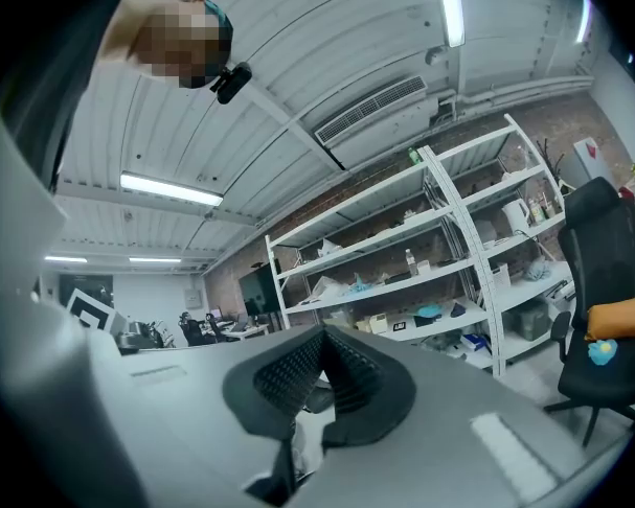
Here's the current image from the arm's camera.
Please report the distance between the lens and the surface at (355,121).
1.23 m

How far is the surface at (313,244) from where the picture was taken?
2.29 m

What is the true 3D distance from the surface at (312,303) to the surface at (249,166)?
1.84 m

